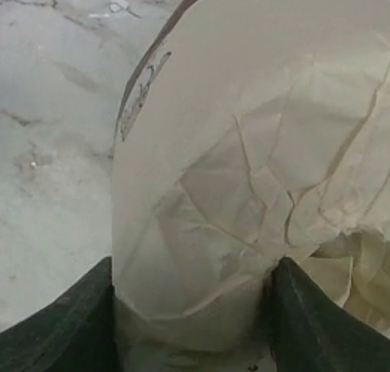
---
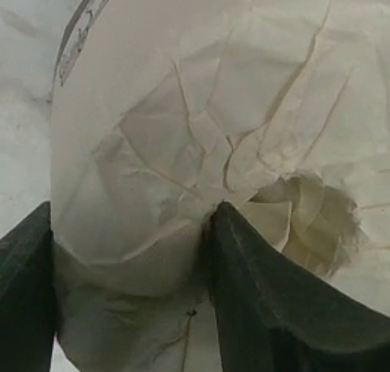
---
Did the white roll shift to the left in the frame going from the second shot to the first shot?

No

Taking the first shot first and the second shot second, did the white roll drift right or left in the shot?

Left

